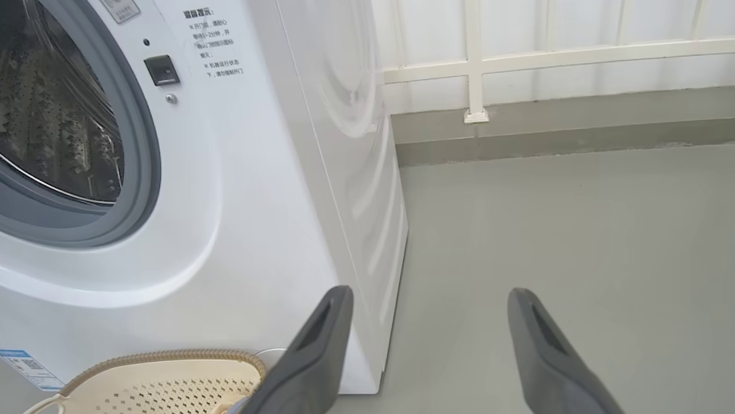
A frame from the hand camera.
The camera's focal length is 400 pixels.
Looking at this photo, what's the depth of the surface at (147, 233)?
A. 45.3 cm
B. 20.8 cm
A
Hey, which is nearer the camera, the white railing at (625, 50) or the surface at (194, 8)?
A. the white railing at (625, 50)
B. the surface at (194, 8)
B
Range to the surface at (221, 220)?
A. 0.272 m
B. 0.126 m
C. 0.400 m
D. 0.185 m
C
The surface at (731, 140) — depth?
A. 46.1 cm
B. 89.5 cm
B
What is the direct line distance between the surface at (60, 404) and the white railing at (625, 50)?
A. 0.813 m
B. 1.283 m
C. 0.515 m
B
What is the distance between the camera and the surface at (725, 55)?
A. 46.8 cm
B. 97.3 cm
B
